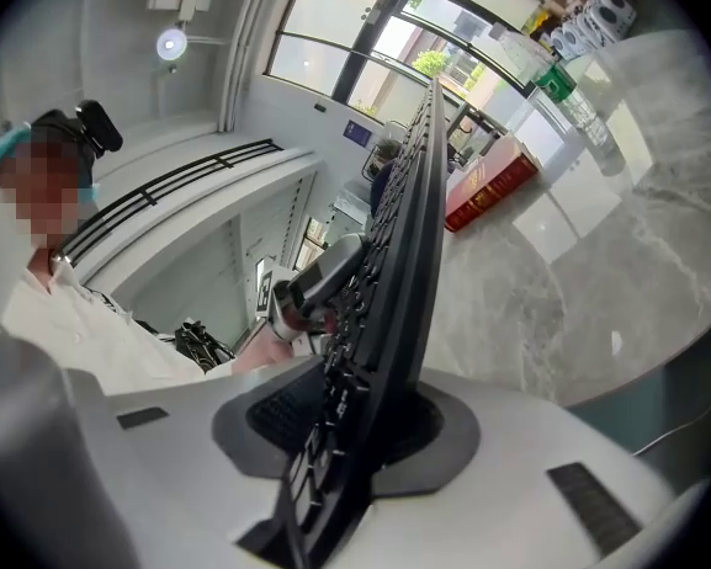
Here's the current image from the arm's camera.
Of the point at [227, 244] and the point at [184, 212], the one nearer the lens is the point at [184, 212].
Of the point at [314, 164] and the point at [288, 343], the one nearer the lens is the point at [288, 343].
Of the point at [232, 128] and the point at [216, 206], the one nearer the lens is the point at [216, 206].
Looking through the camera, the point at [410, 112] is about 6.9 feet away.
